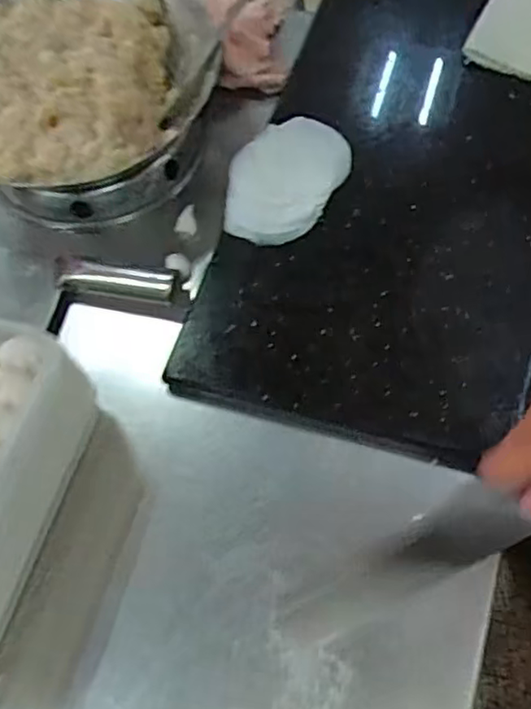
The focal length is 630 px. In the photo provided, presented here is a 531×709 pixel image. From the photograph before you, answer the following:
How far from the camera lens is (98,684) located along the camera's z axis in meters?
0.47

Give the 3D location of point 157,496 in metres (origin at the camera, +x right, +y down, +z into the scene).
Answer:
(-0.093, 0.123, 0.544)

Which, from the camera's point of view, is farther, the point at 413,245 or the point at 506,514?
the point at 413,245

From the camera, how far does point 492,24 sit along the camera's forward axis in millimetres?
700

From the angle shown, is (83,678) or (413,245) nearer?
(83,678)

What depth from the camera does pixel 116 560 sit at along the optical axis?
51.7 centimetres

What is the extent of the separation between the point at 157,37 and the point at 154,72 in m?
0.04

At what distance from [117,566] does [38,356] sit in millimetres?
179

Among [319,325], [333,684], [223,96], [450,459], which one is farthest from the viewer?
[223,96]

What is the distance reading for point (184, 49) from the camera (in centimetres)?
72.6

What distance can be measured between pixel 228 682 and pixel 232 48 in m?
0.63

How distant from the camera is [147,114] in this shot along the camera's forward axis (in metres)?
0.69

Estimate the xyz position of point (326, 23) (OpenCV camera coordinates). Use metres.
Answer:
(0.072, -0.375, 0.767)

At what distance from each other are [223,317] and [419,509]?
24.4 centimetres

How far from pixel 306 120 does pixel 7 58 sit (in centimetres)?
29.6

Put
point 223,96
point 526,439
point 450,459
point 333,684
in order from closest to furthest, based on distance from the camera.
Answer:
1. point 526,439
2. point 333,684
3. point 450,459
4. point 223,96

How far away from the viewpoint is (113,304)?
0.63 m

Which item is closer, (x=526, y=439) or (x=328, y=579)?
(x=526, y=439)

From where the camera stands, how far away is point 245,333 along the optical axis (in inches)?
22.78

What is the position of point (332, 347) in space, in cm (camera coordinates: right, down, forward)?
(5.9, -0.6, 56.2)

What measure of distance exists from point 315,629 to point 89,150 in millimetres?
463

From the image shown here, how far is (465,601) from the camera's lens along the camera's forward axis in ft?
1.49

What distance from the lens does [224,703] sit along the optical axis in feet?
1.46
